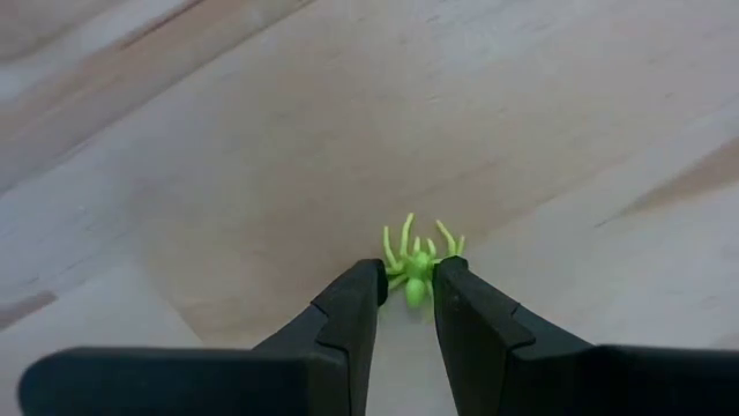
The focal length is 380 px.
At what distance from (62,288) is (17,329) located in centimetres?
1.7

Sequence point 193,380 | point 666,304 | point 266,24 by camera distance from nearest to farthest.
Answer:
point 193,380, point 266,24, point 666,304

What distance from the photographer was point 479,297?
0.254ft

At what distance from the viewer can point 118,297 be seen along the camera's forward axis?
0.09m

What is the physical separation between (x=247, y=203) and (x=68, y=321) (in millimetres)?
55

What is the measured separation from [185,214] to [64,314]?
0.136ft

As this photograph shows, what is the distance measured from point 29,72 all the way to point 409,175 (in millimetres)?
83

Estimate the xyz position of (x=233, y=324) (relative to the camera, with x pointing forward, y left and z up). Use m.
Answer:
(0.097, 0.036, -0.029)

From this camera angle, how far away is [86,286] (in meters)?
0.09

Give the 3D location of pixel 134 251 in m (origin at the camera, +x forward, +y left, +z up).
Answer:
(0.089, 0.057, -0.010)

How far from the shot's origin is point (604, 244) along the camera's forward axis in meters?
0.10

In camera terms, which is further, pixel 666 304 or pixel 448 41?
pixel 666 304

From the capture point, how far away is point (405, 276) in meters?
0.10

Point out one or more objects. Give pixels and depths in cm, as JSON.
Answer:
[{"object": "yellow-green spider", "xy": [412, 277], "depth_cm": 9.8}]

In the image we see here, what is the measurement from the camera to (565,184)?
0.308ft

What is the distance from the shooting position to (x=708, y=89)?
9.0 centimetres

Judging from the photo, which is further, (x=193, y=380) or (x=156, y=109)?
(x=156, y=109)

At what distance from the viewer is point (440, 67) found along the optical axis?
83 mm
